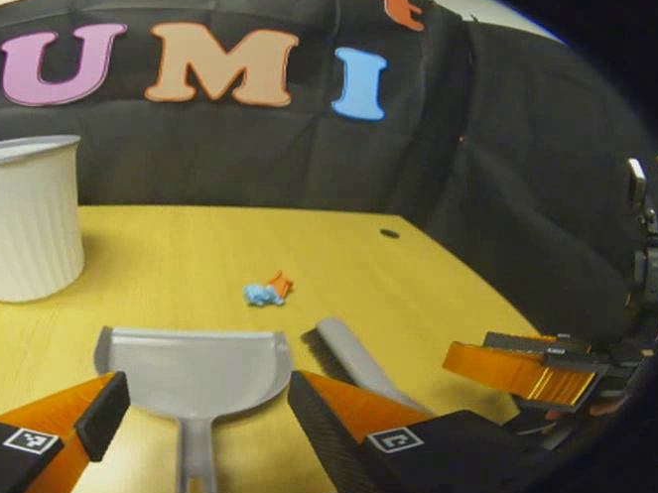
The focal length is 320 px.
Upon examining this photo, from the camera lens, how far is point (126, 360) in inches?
10.16

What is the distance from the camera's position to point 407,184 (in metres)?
0.99

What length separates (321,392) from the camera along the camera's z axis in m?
0.12

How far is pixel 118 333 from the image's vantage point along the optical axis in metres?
0.28

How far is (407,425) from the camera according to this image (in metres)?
0.09

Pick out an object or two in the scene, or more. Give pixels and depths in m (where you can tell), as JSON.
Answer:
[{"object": "wooden desk", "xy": [191, 254]}, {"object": "white ribbed bin", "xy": [9, 216]}, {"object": "broom", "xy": [354, 358]}, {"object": "grey dustpan", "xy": [194, 373], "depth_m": 0.276}]

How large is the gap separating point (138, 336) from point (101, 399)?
0.24 meters

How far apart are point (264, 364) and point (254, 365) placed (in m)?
0.01

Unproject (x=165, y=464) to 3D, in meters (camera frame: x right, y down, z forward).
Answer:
(-0.114, 0.210, 0.179)

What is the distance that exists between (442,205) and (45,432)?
112.3 cm

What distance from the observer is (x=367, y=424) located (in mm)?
94

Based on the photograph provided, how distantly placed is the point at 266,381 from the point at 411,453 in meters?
0.26

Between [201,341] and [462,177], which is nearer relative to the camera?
[201,341]

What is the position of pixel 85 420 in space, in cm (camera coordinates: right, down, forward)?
(-7.4, 6.8, 6.7)

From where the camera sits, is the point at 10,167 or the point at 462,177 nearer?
the point at 10,167

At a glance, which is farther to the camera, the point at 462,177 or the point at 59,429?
the point at 462,177

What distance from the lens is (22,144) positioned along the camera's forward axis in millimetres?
283

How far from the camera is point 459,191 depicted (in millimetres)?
1016
